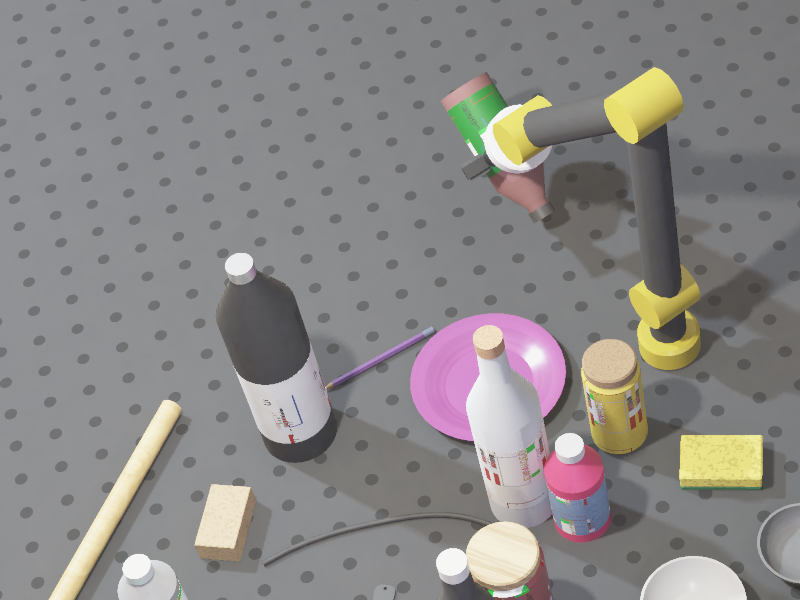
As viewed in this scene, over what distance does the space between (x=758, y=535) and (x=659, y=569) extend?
0.370 feet

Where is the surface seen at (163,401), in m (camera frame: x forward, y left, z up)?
(2.394, 0.277, -0.119)

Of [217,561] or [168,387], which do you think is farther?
[168,387]

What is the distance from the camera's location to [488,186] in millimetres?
2544

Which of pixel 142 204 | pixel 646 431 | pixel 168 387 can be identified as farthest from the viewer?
pixel 142 204

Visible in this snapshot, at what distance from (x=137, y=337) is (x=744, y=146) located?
781 mm

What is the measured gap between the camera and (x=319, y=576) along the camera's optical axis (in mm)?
2239

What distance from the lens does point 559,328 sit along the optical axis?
2.391 metres

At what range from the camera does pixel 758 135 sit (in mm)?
2521

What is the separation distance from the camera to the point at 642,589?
2.123 m

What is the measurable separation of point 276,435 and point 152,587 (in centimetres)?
25.2

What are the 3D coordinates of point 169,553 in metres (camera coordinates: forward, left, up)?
(2.290, 0.259, -0.284)

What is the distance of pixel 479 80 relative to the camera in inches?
95.30

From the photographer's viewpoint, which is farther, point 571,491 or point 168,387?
point 168,387

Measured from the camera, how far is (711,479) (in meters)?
2.205

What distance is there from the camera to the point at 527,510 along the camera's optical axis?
2205mm

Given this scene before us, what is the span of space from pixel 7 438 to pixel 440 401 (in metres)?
0.522
